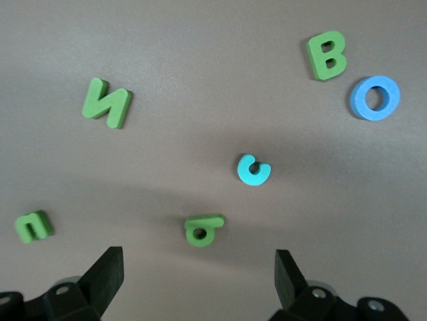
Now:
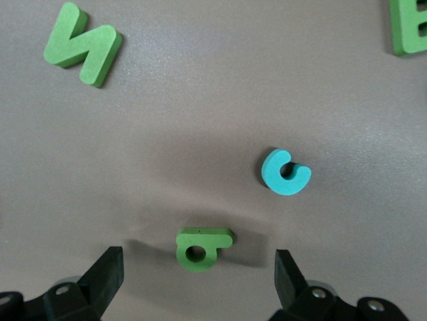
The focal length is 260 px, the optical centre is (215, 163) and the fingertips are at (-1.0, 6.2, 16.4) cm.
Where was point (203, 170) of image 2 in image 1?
[197, 175]
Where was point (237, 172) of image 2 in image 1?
[220, 173]
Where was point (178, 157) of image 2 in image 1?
[179, 168]
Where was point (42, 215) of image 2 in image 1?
[90, 220]
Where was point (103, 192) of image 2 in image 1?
[131, 199]
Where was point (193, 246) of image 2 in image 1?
[197, 228]
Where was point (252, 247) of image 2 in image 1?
[239, 224]
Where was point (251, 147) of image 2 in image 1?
[228, 155]
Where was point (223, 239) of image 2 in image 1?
[217, 221]
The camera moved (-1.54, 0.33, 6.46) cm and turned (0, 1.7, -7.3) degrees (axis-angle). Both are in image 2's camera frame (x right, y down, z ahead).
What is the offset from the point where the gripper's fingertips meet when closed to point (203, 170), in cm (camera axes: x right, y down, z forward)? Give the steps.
In image 1: (197, 175)
Lens distortion: small
With the camera's turn undone = (197, 175) rotated by (0, -1.7, 7.3) degrees = (188, 172)
Shift in x = 188 - 203 = -15 px
Pixels from centre = 188 - 215 = -27 px
Depth = (focal length × move right - pixels from centre × move ahead) / shift = (260 × (-1.54) - (-27) × 6.46) / (-15) = (-400.4 - (-174.42)) / (-15) = -225.98 / (-15) = 15.1 cm
Right of the camera = (x - centre x) × depth / focal length = (203 - 215) × 15.1 / 260 = -0.7 cm
Down from the camera = (y - centre y) × depth / focal length = (170 - 163) × 15.1 / 260 = 0.4 cm
Offset = (right, down, depth) - fingertips = (-0.7, 0.4, 15.1) - (-1.0, 6.2, 16.4) = (0.3, -5.8, -1.3) cm
Would the fingertips close on that exact spot? no
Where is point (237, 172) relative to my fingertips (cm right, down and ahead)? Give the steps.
In image 1: (220, 173)
Lens distortion: small
With the camera's turn undone = (220, 173) rotated by (0, -1.7, 7.3) degrees = (211, 173)
Shift in x = 211 - 237 = -26 px
Pixels from centre = 211 - 215 = -4 px
Depth = (focal length × move right - pixels from centre × move ahead) / shift = (260 × (-1.54) - (-4) × 6.46) / (-26) = (-400.4 - (-25.84)) / (-26) = -374.56 / (-26) = 14.4 cm
Right of the camera = (x - centre x) × depth / focal length = (237 - 215) × 14.4 / 260 = 1.2 cm
Down from the camera = (y - centre y) × depth / focal length = (172 - 163) × 14.4 / 260 = 0.5 cm
Offset = (right, down, depth) - fingertips = (1.2, 0.5, 14.4) - (-1.0, 6.2, 16.4) = (2.2, -5.7, -2.0) cm
Would the fingertips close on that exact spot? no
